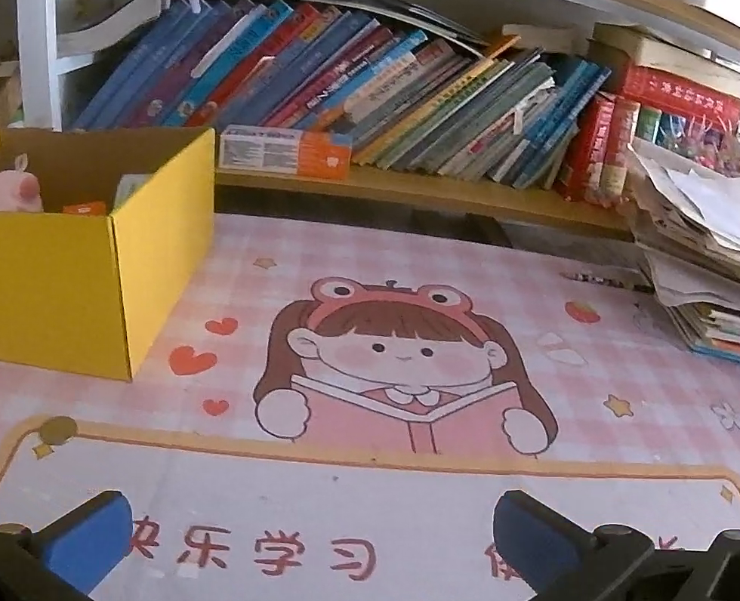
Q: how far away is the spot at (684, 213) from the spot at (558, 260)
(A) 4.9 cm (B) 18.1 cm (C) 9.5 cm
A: (B) 18.1 cm
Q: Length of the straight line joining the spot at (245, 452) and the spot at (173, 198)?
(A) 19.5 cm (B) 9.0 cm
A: (A) 19.5 cm
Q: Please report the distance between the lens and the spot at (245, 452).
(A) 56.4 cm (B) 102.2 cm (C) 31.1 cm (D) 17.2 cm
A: (C) 31.1 cm
